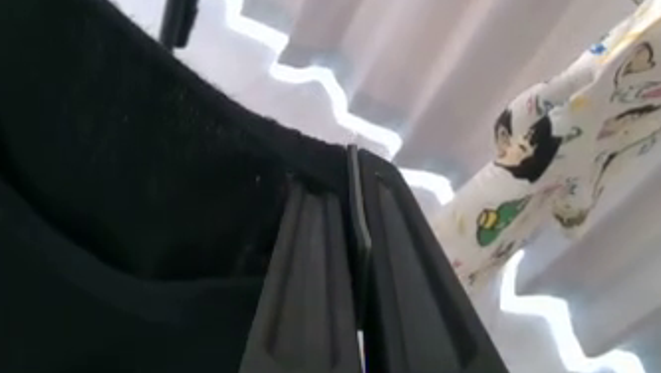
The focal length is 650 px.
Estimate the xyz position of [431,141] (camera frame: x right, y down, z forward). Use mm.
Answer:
(230, -104, 1498)

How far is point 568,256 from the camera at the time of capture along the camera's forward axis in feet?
4.392

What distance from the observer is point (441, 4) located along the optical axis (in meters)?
1.351

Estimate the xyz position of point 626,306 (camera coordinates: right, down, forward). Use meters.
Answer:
(0.575, 0.233, 1.290)

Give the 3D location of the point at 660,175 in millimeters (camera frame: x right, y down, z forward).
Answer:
(565, -19, 1141)

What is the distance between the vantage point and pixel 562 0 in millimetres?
1157

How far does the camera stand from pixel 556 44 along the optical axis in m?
1.203

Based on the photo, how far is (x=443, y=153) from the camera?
1501mm

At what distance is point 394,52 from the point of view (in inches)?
57.47

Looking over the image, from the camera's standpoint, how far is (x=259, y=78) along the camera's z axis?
5.206 ft

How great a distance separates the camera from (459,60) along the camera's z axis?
4.426ft

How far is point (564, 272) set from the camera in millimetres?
1368
